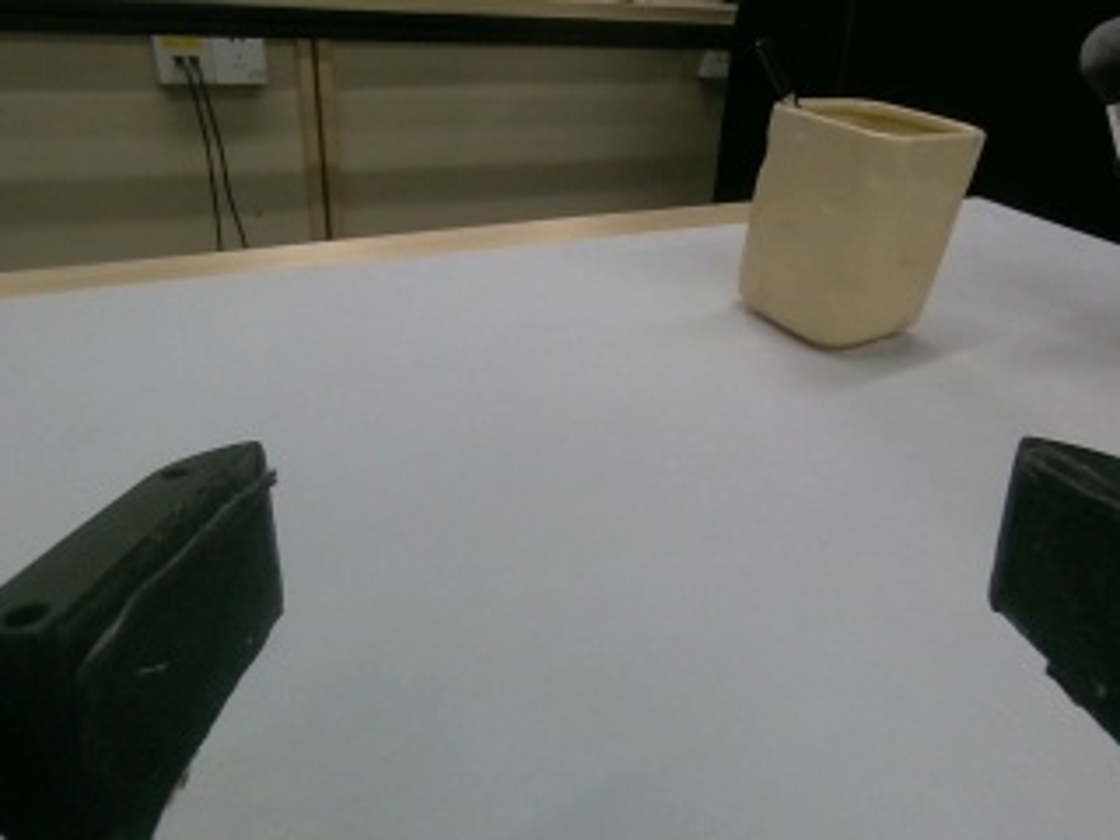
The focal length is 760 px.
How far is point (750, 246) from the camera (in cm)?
40.6
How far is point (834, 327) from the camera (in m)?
0.379
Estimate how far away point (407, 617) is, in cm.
22.1
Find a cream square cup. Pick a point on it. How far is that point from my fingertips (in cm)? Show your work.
Where the fingertips would meet: at (622, 471), depth: about 11.4 cm
Cream square cup: at (869, 166), depth: about 33.8 cm
Ahead = object depth - fingertip depth = 33.8 - 11.4 = 22.4 cm
Right of the fingertips: about 13.0 cm
Down from the fingertips: about -12.1 cm
Straight-line distance = sqrt(ahead^2 + right^2 + down^2) = sqrt(22.4^2 + 13.0^2 + (-12.1)^2) = 28.6 cm
